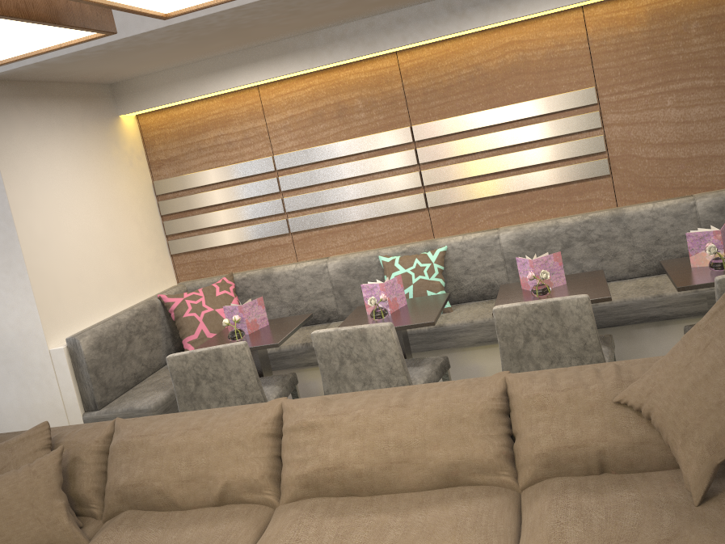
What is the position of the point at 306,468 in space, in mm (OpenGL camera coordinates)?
(-180, -633, -2371)

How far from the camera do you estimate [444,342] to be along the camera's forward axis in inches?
152

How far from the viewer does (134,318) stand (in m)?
4.07

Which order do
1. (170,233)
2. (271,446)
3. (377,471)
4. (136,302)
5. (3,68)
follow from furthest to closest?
(170,233) → (136,302) → (3,68) → (271,446) → (377,471)

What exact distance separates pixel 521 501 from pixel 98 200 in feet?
10.0

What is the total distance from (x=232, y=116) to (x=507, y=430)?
2960mm

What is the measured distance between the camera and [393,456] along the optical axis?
7.51 feet

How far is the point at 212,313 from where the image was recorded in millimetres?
4297

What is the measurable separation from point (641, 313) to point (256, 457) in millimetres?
2107

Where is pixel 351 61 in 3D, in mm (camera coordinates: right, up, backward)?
(-68, 1252, -4183)

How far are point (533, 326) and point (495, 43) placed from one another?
1928 millimetres

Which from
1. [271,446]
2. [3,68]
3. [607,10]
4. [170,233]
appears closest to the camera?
[271,446]

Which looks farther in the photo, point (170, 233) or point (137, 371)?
point (170, 233)

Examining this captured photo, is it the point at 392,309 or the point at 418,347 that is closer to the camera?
the point at 392,309

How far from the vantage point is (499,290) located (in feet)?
11.5

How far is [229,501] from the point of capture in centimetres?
249

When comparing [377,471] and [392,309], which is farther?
[392,309]

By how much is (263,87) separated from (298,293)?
130 centimetres

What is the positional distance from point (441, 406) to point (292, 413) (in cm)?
53

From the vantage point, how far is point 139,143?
4654 millimetres

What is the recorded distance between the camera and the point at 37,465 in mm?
2540

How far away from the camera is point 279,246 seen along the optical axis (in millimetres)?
4611

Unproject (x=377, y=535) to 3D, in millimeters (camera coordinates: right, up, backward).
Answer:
(45, -751, -2106)
